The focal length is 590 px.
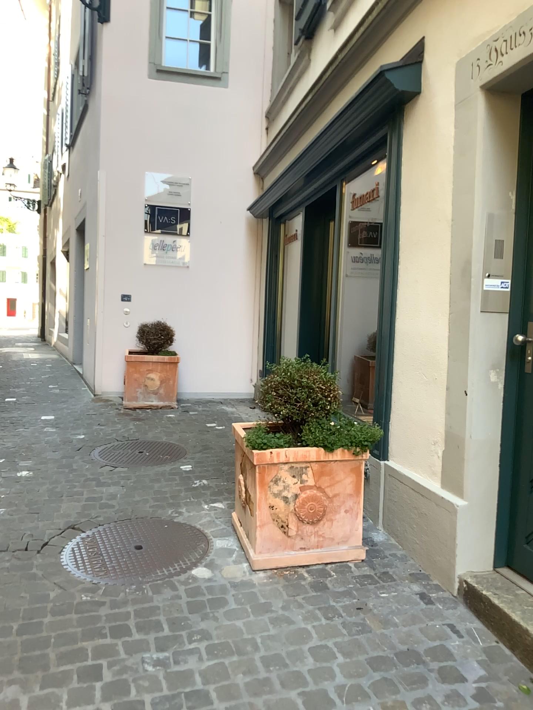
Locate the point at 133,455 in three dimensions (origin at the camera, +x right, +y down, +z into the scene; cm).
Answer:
(-101, 77, 443)

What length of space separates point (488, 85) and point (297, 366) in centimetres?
146

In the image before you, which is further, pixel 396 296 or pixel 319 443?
pixel 396 296

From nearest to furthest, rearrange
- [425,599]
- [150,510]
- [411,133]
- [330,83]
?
[425,599] → [411,133] → [150,510] → [330,83]

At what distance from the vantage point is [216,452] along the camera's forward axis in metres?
4.56

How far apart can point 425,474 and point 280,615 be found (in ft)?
3.27

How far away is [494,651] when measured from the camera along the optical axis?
7.11 feet

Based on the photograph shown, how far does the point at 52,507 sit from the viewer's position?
339 cm

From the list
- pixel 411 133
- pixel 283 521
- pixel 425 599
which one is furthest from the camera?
pixel 411 133

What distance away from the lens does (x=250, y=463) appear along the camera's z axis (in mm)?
2920

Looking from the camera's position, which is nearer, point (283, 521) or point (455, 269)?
point (455, 269)

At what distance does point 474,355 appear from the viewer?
2494mm

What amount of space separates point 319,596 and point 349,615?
0.18 metres

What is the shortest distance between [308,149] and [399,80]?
1.41 meters

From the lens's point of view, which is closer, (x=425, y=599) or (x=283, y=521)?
(x=425, y=599)

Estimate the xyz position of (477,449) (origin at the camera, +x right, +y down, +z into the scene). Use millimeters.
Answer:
(898, 413, 2525)

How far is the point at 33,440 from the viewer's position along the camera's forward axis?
15.3 ft

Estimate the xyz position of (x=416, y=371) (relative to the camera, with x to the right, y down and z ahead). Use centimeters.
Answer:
(75, 9, 298)

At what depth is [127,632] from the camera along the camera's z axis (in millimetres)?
2221

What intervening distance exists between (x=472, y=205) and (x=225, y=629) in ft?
6.49

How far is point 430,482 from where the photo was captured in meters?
2.79

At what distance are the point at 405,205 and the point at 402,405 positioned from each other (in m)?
1.04

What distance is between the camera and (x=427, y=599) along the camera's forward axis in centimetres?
252
